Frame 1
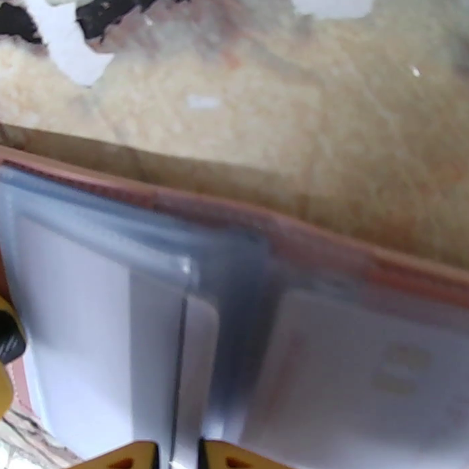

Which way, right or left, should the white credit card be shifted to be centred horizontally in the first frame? left
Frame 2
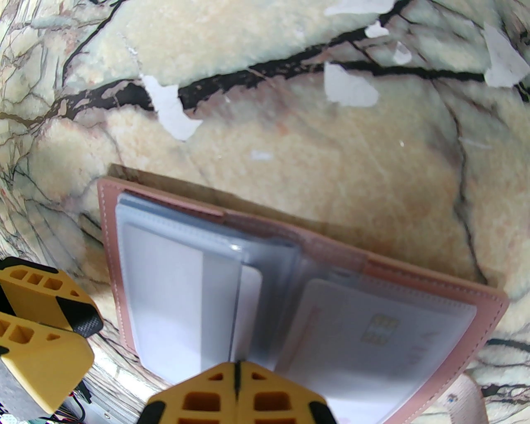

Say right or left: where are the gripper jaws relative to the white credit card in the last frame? right
